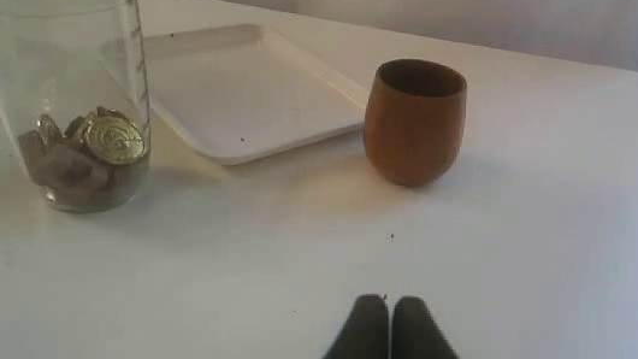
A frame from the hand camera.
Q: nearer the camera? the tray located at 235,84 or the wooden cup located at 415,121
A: That would be the wooden cup.
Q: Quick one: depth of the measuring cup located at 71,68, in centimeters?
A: Its depth is about 32.1 centimeters.
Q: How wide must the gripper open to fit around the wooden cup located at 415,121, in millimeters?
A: 72 millimeters, roughly.
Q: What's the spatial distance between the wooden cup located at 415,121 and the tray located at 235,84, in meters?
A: Close to 0.223 meters.
